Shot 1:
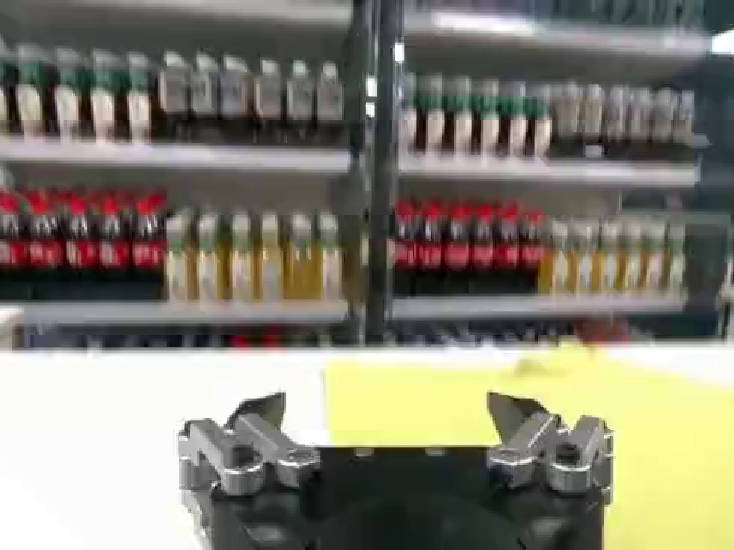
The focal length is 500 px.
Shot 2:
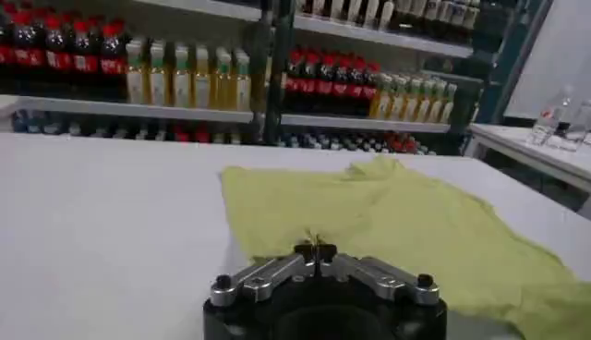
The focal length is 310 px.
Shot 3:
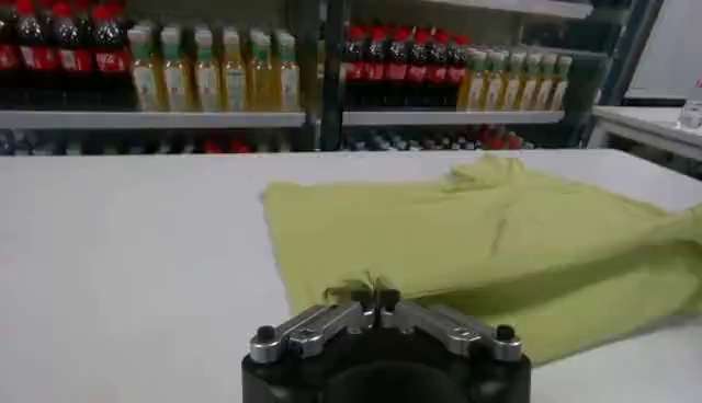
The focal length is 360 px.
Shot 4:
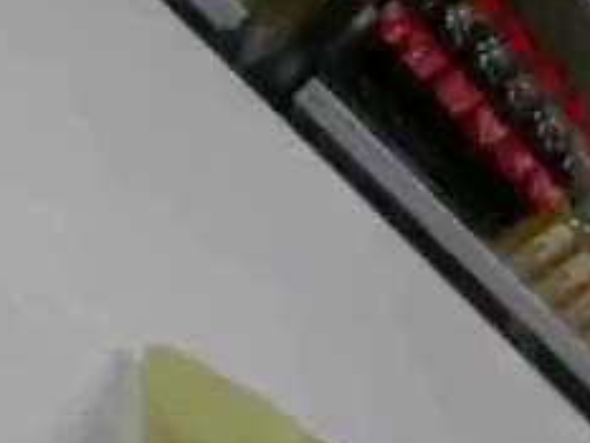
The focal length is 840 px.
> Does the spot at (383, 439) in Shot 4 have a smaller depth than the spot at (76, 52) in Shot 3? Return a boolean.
True
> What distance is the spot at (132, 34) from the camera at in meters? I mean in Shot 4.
About 0.48 m.
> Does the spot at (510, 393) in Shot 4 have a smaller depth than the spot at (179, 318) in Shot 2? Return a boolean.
False
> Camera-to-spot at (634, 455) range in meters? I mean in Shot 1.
About 0.47 m.
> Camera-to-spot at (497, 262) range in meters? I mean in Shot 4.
About 1.29 m.
